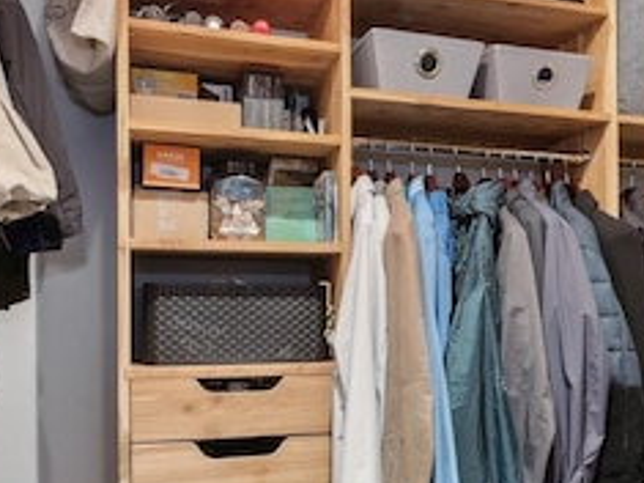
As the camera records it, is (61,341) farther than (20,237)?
Yes

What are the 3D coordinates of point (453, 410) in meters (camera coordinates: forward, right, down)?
(1.55, 0.27, 0.34)

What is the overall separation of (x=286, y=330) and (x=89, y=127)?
71 cm

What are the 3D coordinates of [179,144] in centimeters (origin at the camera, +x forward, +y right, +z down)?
(171, -29, -19)

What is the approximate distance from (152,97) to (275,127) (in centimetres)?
27

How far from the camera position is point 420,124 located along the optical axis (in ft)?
6.46

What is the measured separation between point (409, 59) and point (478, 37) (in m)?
0.39

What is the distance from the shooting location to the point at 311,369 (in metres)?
1.63

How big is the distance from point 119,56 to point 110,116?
1.21 feet

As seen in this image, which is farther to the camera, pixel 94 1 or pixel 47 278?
pixel 47 278

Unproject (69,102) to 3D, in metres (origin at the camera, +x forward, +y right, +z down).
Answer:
(1.97, -0.58, -0.31)

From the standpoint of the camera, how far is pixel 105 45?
1633 mm

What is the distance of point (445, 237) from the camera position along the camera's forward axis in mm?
1683

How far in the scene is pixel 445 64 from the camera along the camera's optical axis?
5.93ft

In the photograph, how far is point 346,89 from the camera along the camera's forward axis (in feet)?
5.61

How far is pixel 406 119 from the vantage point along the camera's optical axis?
1920mm

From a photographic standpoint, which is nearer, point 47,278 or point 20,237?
point 20,237

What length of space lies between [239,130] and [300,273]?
0.47 m

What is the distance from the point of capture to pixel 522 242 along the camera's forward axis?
5.33 ft

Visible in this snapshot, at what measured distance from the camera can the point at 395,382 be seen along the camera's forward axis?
5.21 ft

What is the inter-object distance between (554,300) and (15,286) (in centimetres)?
113
